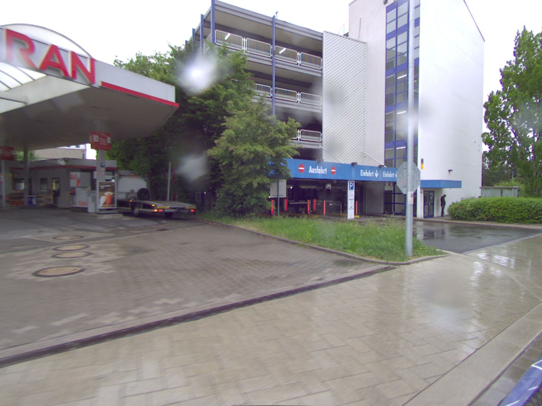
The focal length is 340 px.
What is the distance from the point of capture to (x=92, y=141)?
52.7 ft

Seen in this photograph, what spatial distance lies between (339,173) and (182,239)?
13.4 meters

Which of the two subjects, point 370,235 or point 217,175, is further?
point 217,175

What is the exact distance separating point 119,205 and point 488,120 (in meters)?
28.9

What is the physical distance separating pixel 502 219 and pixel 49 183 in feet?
112

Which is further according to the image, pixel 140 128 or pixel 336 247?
pixel 140 128

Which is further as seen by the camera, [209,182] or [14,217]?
[209,182]

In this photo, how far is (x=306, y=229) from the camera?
1044 centimetres

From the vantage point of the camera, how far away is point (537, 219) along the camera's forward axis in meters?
20.2

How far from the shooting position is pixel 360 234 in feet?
30.2

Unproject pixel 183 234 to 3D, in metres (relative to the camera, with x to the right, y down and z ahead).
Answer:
(-2.82, 0.97, 10.85)

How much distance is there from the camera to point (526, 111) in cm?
2478

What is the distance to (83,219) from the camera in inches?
580

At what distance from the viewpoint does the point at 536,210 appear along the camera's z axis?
20110 mm

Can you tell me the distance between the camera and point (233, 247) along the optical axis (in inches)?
342

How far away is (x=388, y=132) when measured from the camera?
29.2m

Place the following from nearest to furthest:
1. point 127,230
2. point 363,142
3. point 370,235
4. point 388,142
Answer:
point 370,235
point 127,230
point 388,142
point 363,142

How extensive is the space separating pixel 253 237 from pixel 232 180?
19.2 ft

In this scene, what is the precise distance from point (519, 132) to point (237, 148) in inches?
946

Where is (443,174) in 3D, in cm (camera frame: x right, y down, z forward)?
(1462, -235, 2839)

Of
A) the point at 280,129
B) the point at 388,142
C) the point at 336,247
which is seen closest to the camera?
the point at 336,247

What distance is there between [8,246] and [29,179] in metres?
26.5

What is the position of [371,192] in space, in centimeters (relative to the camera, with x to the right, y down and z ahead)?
(919, -90, 3062)
